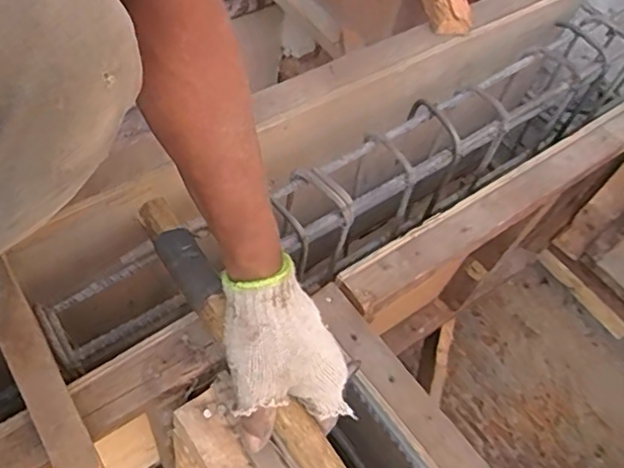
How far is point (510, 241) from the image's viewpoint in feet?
2.96

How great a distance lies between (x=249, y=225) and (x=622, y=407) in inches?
56.94

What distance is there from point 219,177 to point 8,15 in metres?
0.20

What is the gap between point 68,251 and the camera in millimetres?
553

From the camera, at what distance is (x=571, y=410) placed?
1672mm

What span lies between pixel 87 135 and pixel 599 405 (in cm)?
164.8

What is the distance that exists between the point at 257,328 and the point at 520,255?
0.93 m

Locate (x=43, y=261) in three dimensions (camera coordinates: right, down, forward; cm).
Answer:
(-26.5, 2.8, 53.8)

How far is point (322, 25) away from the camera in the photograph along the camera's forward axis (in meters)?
1.35

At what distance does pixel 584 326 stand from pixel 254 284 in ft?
4.29

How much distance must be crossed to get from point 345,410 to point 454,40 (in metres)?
0.53

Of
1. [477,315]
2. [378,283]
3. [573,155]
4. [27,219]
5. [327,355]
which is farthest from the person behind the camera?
[477,315]

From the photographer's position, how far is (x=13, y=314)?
44.0 cm

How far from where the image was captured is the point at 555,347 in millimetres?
1619

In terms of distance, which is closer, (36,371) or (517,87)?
(36,371)

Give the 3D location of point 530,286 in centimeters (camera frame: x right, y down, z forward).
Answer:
(55.9, 13.6, 158.0)

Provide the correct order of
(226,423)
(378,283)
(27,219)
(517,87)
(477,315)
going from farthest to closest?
(477,315), (517,87), (378,283), (226,423), (27,219)

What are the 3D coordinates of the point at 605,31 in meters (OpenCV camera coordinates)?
(0.434, -0.304, 0.916)

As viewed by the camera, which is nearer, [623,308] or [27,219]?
[27,219]

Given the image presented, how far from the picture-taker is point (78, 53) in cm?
21.6

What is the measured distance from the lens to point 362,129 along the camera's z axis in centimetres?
77.4

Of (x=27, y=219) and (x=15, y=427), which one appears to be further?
(x=15, y=427)

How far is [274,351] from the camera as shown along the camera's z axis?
0.40 m
